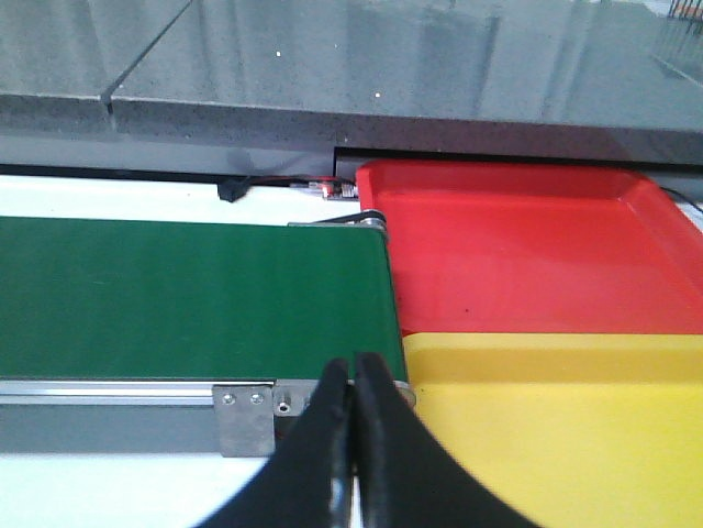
> How far ahead along the tool axis is the red tray near <501, 246> from the TCP?
40.3 cm.
> side-to-side offset of the red tray near <501, 246> from fingertips
15.1 cm right.
